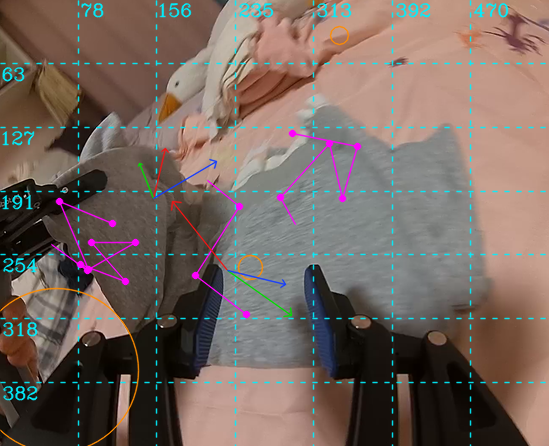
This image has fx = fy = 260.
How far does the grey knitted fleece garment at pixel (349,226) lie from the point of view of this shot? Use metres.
0.195
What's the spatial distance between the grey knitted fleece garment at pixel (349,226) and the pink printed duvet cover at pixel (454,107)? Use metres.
0.155
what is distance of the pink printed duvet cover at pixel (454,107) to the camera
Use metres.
0.183
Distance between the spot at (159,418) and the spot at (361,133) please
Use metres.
0.221
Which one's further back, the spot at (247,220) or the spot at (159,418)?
spot at (247,220)
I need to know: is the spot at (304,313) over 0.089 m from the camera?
yes
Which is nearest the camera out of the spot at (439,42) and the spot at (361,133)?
spot at (361,133)
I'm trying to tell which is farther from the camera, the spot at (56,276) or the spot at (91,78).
spot at (91,78)
